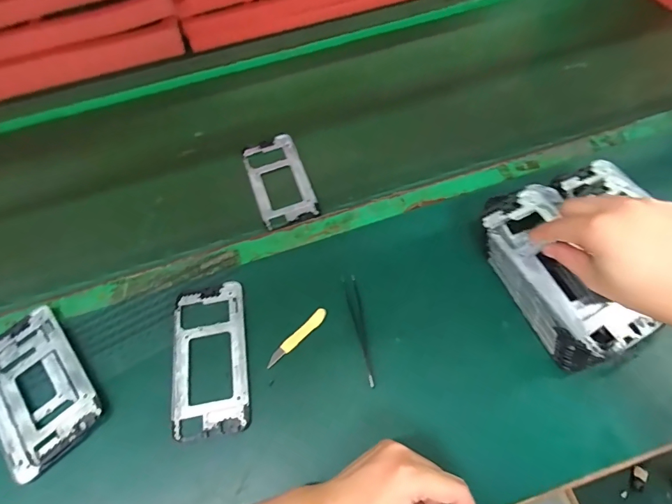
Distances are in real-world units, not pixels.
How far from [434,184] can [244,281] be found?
0.275 m

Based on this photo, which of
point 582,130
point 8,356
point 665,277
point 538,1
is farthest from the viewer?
point 538,1

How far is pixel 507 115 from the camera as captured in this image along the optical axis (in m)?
0.582

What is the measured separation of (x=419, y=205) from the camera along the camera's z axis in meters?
0.482

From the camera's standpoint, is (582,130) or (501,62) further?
(501,62)

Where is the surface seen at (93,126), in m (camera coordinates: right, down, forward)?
(-0.389, -0.202, 0.613)

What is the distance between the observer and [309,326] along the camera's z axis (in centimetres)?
40.9

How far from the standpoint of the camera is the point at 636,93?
0.558 metres

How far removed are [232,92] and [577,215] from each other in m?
0.560

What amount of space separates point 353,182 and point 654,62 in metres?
0.503

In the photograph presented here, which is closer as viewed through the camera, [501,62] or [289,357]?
[289,357]

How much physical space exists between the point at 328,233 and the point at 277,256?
0.068 metres

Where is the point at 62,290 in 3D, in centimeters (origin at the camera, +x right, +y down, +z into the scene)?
(-33.4, 4.7, 46.7)

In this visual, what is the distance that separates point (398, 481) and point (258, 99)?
57.7 centimetres

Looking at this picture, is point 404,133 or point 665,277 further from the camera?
point 404,133

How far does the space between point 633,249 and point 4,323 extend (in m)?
0.608

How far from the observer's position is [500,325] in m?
0.405

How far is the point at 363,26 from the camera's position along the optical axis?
2.330 feet

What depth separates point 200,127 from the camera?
1.954 ft

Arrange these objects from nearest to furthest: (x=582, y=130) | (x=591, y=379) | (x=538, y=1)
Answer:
(x=591, y=379) < (x=582, y=130) < (x=538, y=1)

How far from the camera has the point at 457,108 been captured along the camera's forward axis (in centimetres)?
60.1

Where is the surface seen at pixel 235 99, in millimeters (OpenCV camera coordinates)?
(-168, -255, 636)

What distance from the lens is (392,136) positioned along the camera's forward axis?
0.569m
